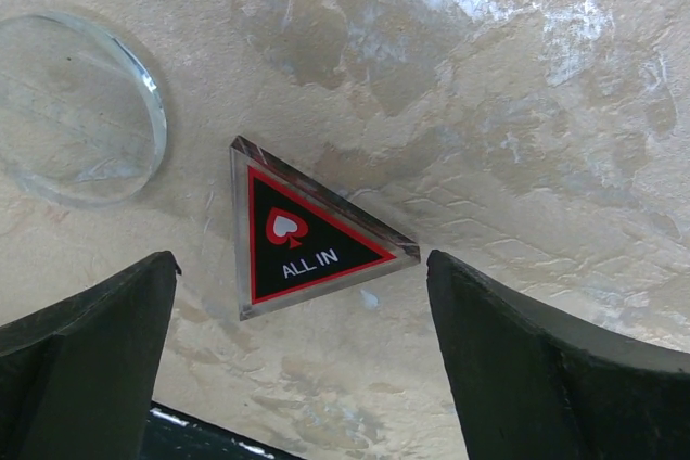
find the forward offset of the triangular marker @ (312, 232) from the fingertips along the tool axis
Around 1.7 centimeters to go.

